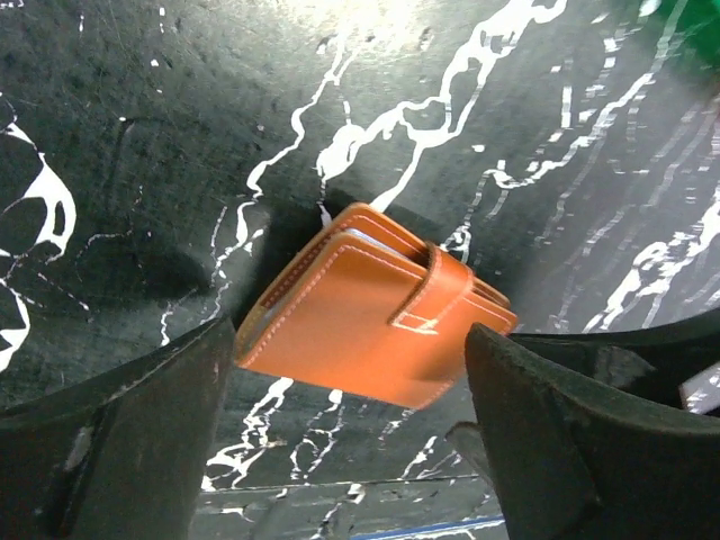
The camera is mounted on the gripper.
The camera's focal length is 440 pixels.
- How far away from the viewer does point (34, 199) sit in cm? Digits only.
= 12.2
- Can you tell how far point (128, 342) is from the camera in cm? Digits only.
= 16.0
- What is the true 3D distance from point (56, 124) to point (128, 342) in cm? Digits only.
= 7.9
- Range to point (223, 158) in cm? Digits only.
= 13.6
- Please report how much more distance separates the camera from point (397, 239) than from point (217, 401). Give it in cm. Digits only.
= 2.4
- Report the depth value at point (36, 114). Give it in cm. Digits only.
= 11.2
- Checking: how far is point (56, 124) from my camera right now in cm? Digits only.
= 11.5
